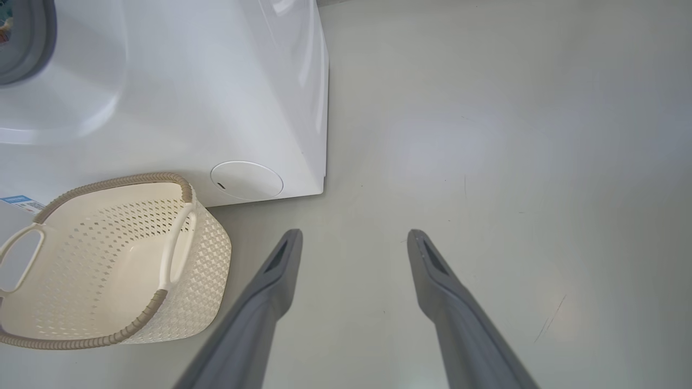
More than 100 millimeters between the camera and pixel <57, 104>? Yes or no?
yes

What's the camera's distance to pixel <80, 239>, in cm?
40 centimeters.

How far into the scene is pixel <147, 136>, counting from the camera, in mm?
Maybe 311 millimeters.

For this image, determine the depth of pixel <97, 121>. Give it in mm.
Somewhere near 295 millimeters.

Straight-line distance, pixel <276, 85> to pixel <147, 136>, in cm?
It comes to 18 centimeters.

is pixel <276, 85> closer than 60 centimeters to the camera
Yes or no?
yes

